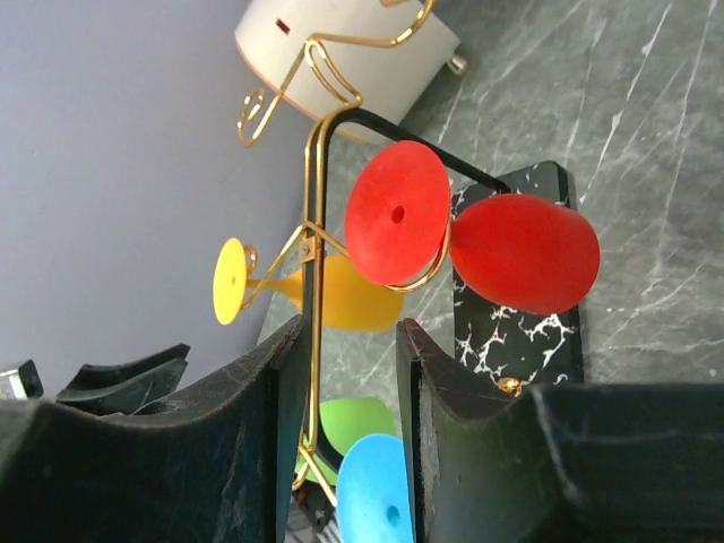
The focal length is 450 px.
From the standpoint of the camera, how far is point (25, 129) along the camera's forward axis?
58.8 cm

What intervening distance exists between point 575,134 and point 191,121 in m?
0.56

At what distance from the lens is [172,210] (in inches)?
29.09

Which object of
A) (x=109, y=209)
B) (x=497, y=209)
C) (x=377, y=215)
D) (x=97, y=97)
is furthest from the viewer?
(x=109, y=209)

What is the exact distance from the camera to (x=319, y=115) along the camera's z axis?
52.5 cm

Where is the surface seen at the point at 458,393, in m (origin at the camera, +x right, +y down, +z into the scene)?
(0.016, 0.022, 0.080)

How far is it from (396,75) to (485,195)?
0.578 ft

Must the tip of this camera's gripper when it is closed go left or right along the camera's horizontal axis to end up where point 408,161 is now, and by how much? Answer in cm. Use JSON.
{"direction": "right", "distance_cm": 2.3}

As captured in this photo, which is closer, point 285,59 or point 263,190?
point 285,59

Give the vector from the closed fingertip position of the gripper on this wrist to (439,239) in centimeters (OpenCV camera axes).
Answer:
(3.6, -3.0, 6.0)

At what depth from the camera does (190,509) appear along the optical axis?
0.06 meters

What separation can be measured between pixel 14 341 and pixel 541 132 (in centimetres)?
79.7

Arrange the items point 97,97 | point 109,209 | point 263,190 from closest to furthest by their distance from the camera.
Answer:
point 97,97, point 109,209, point 263,190

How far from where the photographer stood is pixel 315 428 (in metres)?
0.28

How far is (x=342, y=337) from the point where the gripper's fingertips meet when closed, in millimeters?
561

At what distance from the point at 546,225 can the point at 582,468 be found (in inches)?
10.76

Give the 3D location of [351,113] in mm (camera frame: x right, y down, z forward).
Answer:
(-15, -120, 346)

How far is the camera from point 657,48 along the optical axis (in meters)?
0.43

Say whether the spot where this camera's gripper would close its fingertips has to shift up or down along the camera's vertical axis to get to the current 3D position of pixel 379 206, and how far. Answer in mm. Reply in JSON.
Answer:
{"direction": "up", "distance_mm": 50}

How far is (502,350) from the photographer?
1.556 feet

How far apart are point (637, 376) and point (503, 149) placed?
0.29 metres

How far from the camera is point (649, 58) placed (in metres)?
0.43

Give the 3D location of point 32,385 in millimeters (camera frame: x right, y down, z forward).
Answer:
(-339, 117, 440)

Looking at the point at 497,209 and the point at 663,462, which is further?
the point at 497,209

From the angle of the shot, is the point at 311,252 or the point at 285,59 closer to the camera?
the point at 311,252

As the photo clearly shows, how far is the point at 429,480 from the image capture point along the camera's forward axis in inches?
3.27

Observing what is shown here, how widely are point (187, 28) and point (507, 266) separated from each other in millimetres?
636
